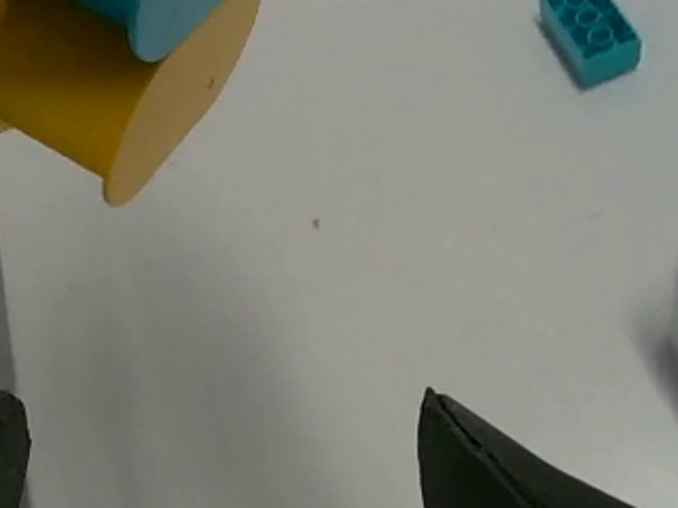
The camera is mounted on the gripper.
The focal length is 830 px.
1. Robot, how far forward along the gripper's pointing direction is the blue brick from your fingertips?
32.3 centimeters
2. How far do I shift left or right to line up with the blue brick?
19.1 centimeters right
